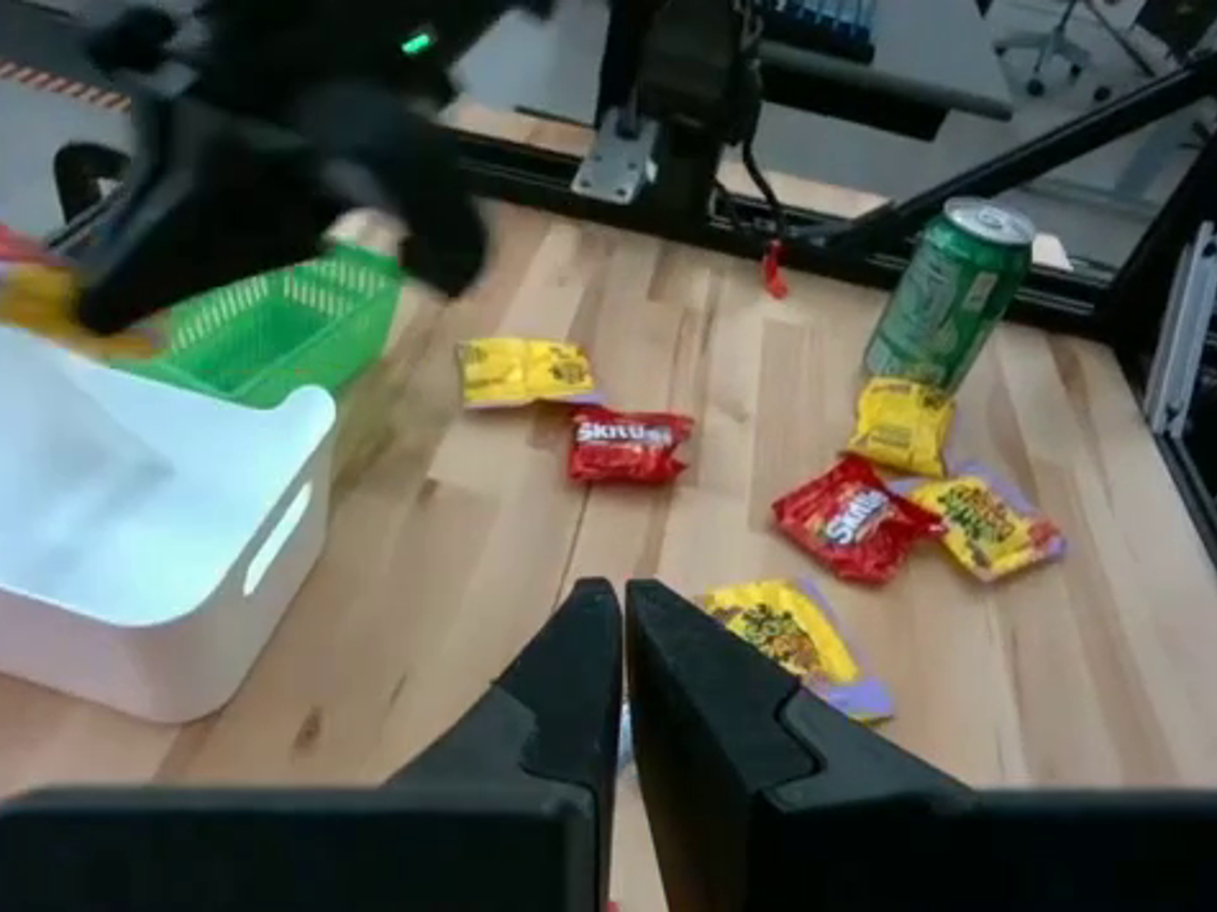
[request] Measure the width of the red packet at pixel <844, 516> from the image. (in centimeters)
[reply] 6.5cm wide.
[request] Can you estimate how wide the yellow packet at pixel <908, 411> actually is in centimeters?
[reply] Around 5.2cm across.
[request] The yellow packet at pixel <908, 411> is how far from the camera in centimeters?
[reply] 51.3cm from the camera.
